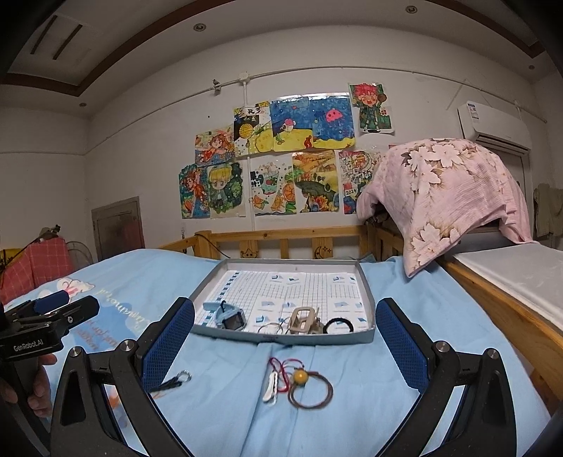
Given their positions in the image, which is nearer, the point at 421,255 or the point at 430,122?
the point at 421,255

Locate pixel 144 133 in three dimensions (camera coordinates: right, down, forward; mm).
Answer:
(-1161, -865, 1385)

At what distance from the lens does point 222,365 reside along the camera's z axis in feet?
0.876

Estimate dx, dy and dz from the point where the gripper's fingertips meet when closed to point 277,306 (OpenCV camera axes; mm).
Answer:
(-12, 101, 288)

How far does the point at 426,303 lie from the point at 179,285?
0.523 metres

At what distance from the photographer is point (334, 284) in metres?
0.468

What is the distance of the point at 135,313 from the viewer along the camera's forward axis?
0.364 meters

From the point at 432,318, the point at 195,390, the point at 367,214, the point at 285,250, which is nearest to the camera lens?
the point at 195,390

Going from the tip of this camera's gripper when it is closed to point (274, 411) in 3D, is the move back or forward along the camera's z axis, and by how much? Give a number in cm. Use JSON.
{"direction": "forward", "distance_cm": 5.5}

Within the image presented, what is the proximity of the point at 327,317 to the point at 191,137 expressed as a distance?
146.5cm

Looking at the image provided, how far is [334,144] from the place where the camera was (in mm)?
1163

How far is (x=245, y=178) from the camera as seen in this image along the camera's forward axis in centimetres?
129.8

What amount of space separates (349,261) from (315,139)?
0.920 m

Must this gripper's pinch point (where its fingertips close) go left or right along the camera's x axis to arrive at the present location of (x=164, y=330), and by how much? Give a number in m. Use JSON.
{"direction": "left", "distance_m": 0.050}

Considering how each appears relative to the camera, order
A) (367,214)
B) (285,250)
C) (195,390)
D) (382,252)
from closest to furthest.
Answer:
(195,390), (367,214), (382,252), (285,250)

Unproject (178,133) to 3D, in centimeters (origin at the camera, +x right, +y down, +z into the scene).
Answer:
(-76.8, -76.6, 132.8)

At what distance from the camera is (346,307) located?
1.290 feet

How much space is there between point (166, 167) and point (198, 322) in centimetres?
141.4

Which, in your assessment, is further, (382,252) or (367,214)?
(382,252)

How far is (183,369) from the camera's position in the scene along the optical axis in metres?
0.250

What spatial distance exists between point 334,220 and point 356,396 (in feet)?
3.666

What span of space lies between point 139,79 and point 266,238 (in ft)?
6.450

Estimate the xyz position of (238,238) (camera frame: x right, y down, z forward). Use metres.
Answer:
(-0.281, 0.008, 1.326)

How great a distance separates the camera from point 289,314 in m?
0.391

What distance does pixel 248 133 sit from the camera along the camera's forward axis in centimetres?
124.3

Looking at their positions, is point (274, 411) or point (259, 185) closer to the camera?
point (274, 411)

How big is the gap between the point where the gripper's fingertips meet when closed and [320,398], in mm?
163
